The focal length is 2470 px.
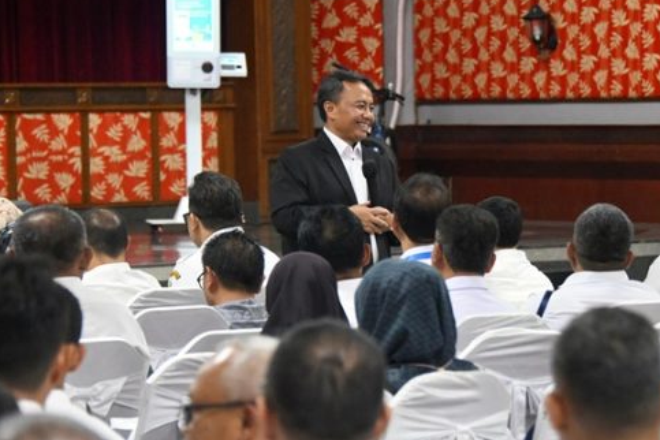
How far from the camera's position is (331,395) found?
3.26 meters

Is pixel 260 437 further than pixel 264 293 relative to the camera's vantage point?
No

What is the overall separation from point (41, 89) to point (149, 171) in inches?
41.1

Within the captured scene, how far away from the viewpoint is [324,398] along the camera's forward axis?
326 cm

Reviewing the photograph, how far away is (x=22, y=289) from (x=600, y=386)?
3.44ft

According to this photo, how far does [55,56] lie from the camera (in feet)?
60.7

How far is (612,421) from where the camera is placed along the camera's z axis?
11.4 ft

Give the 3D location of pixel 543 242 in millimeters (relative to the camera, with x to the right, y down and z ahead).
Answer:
(1267, 134, 14648)

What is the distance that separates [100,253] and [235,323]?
165 cm

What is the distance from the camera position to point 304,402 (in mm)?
3263

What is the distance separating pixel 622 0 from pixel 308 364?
1589 cm

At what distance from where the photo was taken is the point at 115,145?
18.4 metres

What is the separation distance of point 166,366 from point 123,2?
13.2m

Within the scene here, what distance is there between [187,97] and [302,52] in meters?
2.29

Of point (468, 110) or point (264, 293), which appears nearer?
point (264, 293)

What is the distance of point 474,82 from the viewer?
20.2 meters

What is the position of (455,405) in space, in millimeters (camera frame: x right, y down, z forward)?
(291, 428, 5698)

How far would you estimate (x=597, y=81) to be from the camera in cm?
1918

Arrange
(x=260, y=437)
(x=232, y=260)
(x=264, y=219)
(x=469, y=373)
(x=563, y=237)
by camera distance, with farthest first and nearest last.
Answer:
(x=264, y=219) → (x=563, y=237) → (x=232, y=260) → (x=469, y=373) → (x=260, y=437)

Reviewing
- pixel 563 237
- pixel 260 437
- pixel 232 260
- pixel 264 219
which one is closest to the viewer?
pixel 260 437

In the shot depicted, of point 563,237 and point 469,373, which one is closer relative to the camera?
point 469,373

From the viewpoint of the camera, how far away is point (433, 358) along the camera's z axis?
6.00 meters

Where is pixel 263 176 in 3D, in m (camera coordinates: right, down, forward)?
(-0.49, -0.32, 18.25)
